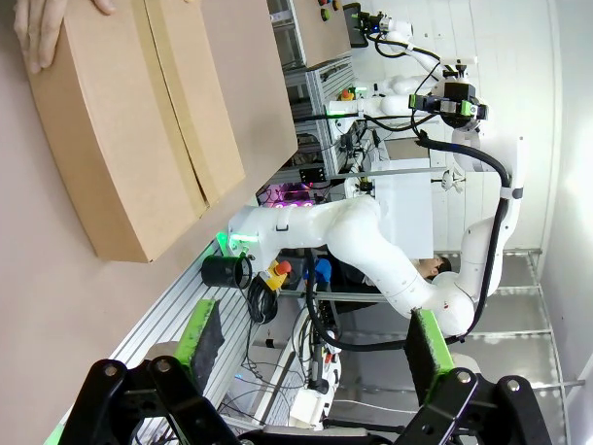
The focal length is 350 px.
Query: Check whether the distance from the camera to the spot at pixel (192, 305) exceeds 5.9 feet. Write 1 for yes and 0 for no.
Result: 0
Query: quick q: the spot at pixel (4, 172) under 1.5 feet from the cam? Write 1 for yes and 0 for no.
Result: 1
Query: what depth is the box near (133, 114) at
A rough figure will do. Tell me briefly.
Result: Close to 1 foot.
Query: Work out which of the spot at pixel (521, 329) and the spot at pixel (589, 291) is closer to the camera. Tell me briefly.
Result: Closer: the spot at pixel (589, 291)
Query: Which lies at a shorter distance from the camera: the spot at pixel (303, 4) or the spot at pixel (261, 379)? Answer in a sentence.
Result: Pretty sure it's the spot at pixel (261, 379).
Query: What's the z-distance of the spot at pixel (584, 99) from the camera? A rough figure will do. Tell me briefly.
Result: About 7 feet.
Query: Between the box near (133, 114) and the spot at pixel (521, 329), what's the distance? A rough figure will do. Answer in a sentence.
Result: I get 11 feet.
